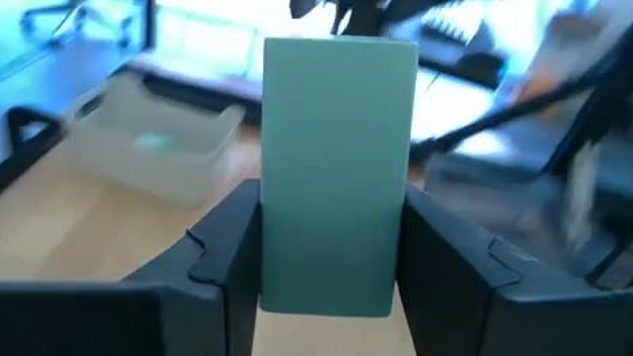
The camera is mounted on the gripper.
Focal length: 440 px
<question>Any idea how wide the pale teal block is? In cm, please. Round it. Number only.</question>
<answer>3</answer>
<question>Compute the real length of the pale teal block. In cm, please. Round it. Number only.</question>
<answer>6</answer>
